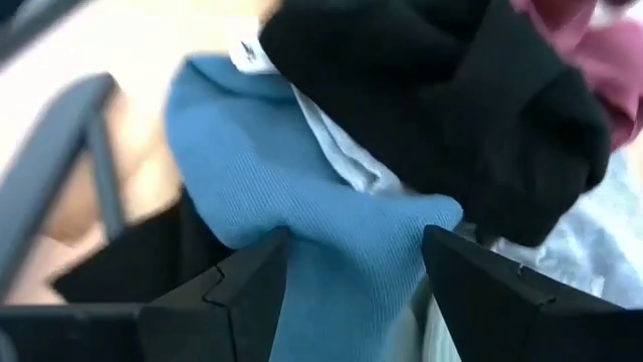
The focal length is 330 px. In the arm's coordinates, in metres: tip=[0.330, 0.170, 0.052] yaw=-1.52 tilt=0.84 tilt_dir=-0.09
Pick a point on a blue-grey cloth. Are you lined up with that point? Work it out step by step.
Blue-grey cloth: at (332, 210)
Spot straight below the gripper: (353, 238)
Offset right in the picture ≈ -0.008 m
Offset up in the picture ≈ 0.009 m
Picture right, in the arm's axes = (cos(yaw), sin(yaw)) = (cos(-1.52), sin(-1.52)) = (0.051, -0.999)
Picture up, in the arm's axes = (-sin(yaw), cos(yaw)) = (0.999, 0.051)
Move = offset right * picture right + offset up * picture up = -0.008 * (0.051, -0.999) + 0.009 * (0.999, 0.051) = (0.009, 0.008) m
Goal = tip + move = (0.330, 0.170) + (0.009, 0.008) = (0.339, 0.178) m
Length of the move = sqrt(0.009^2 + 0.008^2) = 0.012 m
Lined up (within 0.02 m)? 0.012 < 0.02, so yes
